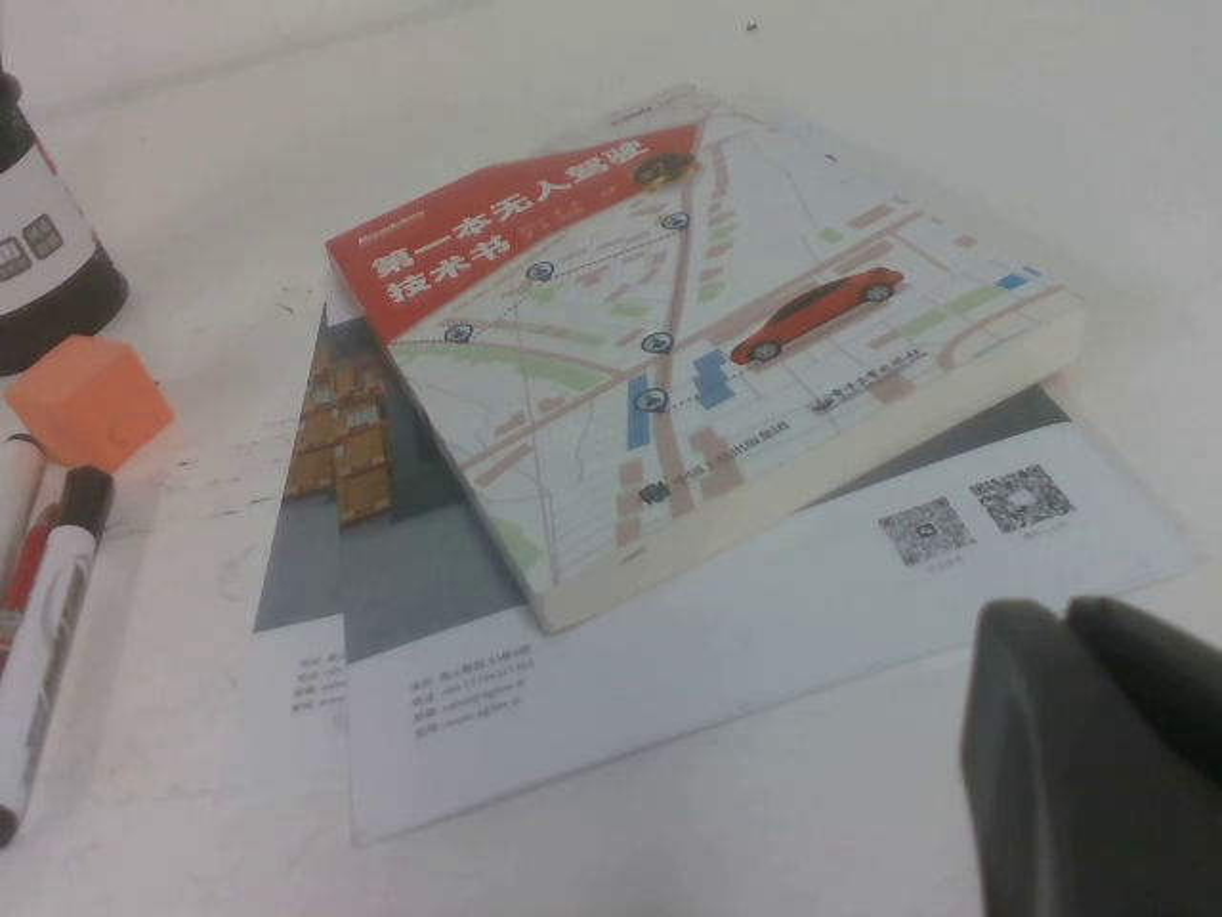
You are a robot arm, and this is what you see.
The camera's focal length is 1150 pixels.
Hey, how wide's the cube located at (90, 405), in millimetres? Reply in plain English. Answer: The cube located at (90, 405) measures 47 mm across.
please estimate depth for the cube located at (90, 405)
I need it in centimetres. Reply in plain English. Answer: Looking through the camera, the cube located at (90, 405) is about 42.6 cm away.
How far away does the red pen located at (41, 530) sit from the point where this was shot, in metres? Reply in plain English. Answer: The depth of the red pen located at (41, 530) is 0.405 m.
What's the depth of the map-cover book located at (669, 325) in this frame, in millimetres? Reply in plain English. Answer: The range from the camera to the map-cover book located at (669, 325) is 394 mm.
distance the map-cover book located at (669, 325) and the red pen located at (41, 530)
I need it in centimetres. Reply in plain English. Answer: The estimated distance from the red pen located at (41, 530) to the map-cover book located at (669, 325) is 22.9 cm.
